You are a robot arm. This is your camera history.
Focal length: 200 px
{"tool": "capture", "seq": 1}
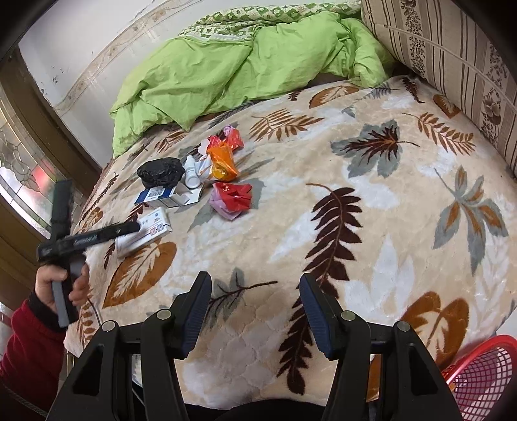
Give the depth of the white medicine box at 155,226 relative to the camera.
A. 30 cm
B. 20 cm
A. 30 cm
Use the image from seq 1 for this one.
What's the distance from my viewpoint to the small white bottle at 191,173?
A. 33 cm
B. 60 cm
A. 33 cm
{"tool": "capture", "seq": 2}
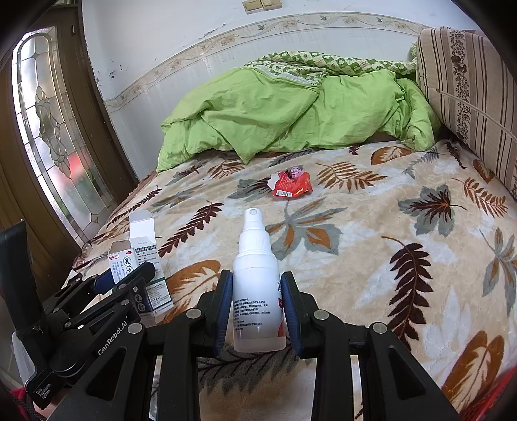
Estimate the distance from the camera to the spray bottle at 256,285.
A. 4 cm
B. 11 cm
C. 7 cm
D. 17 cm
B. 11 cm
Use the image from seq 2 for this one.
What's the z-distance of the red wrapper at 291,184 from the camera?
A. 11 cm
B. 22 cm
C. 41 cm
C. 41 cm
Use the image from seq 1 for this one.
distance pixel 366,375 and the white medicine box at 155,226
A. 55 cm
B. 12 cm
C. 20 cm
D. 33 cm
D. 33 cm
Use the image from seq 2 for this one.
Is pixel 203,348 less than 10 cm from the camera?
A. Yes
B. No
A. Yes
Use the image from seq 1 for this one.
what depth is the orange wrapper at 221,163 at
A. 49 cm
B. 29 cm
B. 29 cm
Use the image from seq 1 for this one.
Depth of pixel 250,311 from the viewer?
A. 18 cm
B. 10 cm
A. 18 cm
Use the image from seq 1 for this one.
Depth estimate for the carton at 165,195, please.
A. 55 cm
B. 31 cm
B. 31 cm
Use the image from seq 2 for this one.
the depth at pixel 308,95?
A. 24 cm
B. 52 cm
B. 52 cm
